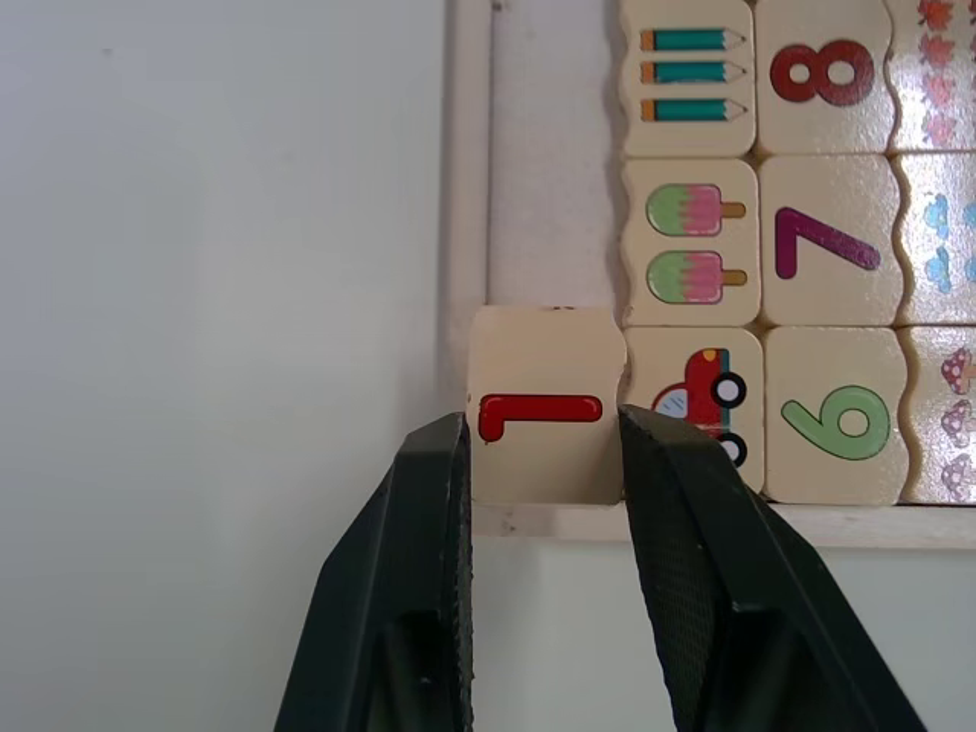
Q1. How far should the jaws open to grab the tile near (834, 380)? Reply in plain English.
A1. Somewhere near 26 mm.

